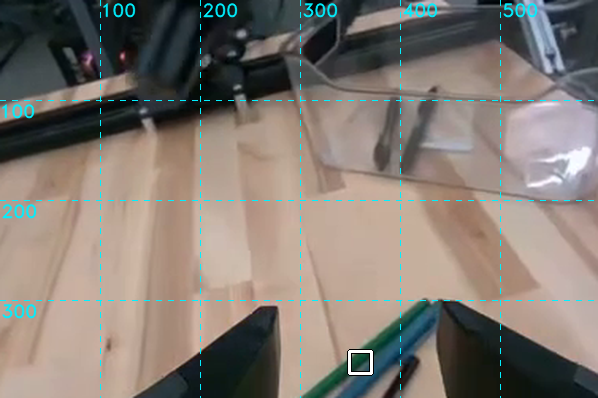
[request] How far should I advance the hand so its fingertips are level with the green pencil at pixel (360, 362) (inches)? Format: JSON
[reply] {"estimate_in": 6.3}
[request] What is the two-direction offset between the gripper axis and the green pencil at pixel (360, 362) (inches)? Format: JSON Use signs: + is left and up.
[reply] {"left_in": -0.8, "up_in": -4.6}
